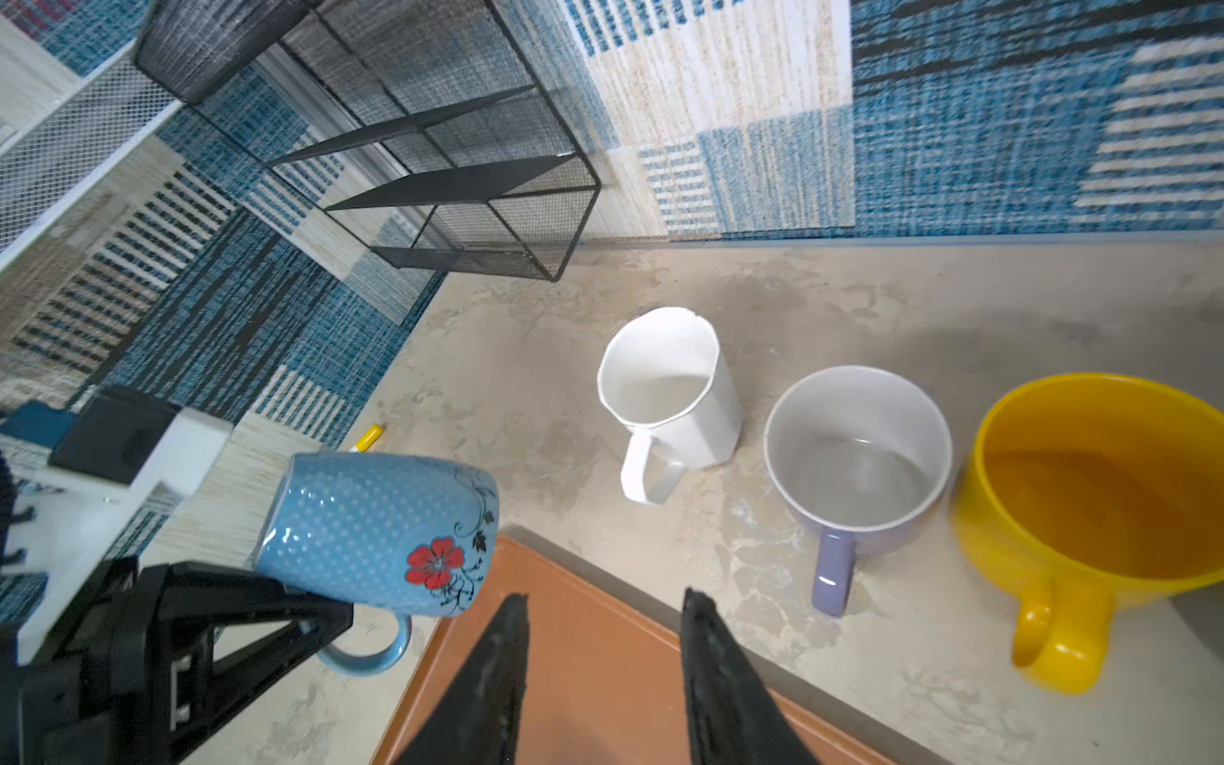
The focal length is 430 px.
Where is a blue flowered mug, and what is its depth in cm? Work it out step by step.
Position in the image: (378, 530)
Edge pixels: (263, 525), (478, 591)
Size in the image = sqrt((478 - 263)**2 + (591 - 525)**2) = 225 px
Actual size ~ 10.9 cm
Distance = focal length * actual size / size in the image = 430 * 10.9 / 225 = 20.8 cm
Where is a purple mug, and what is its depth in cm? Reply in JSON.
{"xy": [855, 456], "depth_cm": 29.8}
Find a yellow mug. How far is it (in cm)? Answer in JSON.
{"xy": [1085, 477], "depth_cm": 22.8}
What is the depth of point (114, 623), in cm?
16.6
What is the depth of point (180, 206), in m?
0.51
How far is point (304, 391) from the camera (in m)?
0.64
